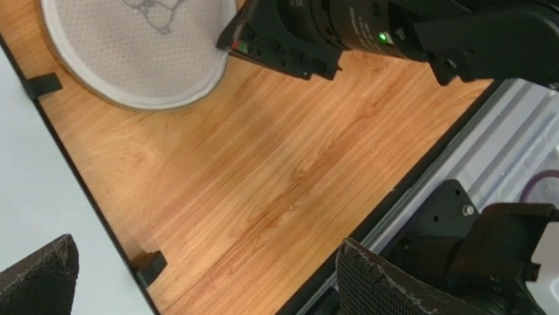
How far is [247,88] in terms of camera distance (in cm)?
44.5

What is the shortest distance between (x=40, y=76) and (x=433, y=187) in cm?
38.1

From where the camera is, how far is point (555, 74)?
0.745ft

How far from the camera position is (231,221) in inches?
16.64

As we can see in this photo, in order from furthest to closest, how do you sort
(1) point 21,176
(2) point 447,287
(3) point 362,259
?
(2) point 447,287 > (1) point 21,176 > (3) point 362,259

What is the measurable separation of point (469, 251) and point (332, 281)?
0.12m

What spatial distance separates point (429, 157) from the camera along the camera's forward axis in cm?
54.5

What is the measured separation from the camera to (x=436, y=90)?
560mm

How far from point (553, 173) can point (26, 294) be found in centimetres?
64.5

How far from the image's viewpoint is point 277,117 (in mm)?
457

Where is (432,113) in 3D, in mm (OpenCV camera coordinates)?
(151, -43, 554)

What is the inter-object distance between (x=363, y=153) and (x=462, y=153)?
0.13 meters

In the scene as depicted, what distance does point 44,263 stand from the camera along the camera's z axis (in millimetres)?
112

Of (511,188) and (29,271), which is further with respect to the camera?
(511,188)

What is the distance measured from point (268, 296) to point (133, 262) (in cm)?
11.9

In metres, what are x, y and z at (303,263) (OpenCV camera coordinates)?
(0.019, 0.092, 0.453)

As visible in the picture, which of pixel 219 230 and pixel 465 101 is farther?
pixel 465 101

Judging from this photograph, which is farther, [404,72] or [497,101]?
[497,101]

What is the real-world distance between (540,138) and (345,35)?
424 millimetres

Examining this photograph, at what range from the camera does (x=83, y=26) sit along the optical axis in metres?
0.38

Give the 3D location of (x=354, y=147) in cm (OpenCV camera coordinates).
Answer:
(6.7, -0.9, 49.7)

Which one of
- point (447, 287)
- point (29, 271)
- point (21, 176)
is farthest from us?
point (447, 287)

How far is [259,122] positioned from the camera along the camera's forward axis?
44.7cm
